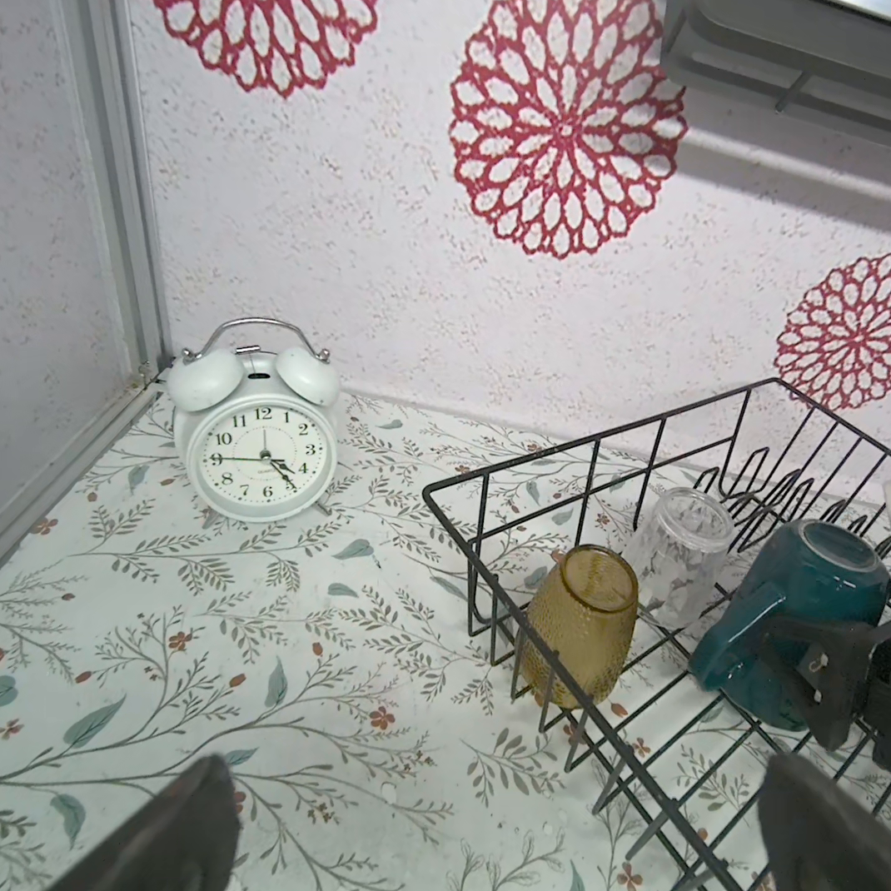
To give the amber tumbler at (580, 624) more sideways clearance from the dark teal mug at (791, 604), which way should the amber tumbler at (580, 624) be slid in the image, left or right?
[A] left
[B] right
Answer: [A]
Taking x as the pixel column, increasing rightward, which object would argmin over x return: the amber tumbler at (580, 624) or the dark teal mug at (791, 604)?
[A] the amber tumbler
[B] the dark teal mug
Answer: [A]
